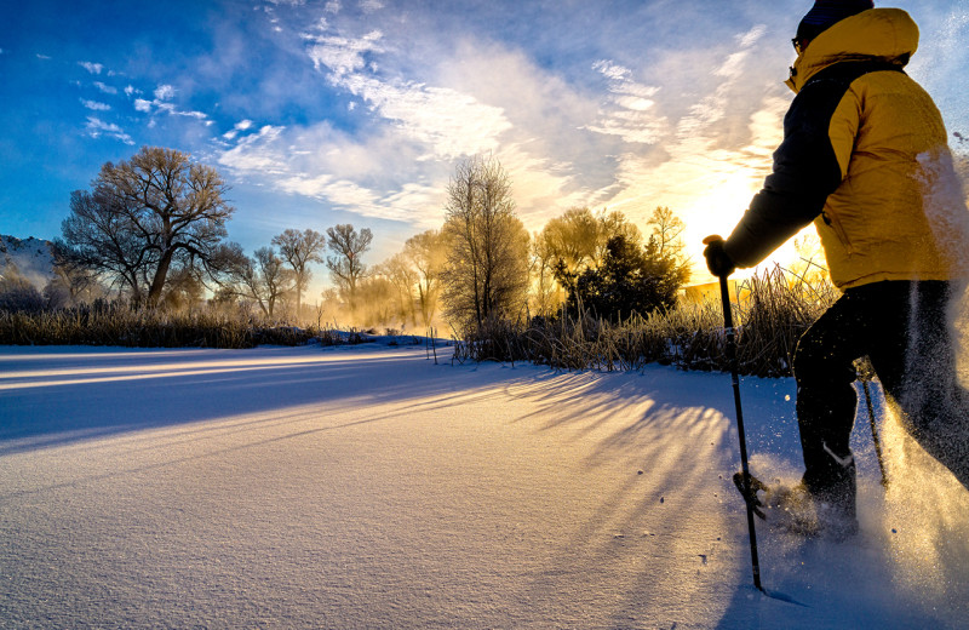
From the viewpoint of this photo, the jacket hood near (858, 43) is 154 cm away.
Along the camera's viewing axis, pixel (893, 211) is 149 cm out.
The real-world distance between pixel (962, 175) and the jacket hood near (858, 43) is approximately 51 cm.
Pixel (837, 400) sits 159 cm from the camera.
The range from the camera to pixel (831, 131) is 148 cm.
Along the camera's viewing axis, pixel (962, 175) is 148 cm out.
